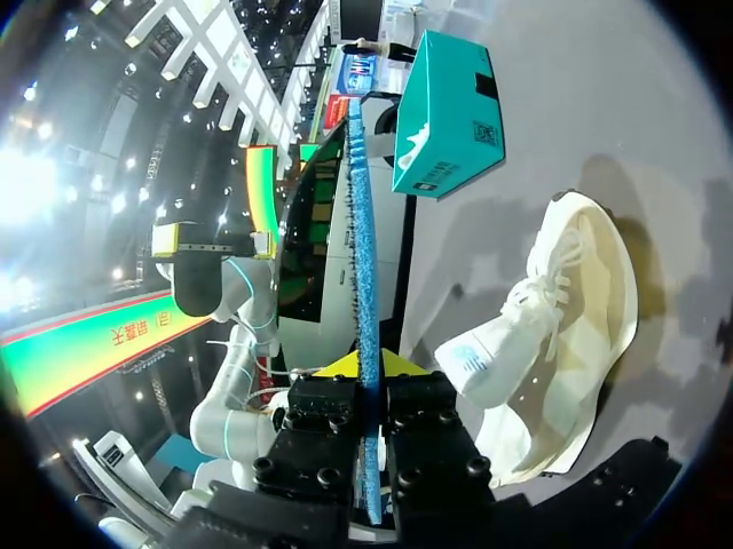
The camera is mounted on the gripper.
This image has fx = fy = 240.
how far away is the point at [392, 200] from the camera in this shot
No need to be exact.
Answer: 8 ft
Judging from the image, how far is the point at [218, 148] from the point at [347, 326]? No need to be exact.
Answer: 19 ft
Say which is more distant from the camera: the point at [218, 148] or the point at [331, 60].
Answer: the point at [331, 60]
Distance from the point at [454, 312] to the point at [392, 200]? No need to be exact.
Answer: 7 ft
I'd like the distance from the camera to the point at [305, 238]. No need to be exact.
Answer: 9 ft
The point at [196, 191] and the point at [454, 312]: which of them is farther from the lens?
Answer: the point at [196, 191]
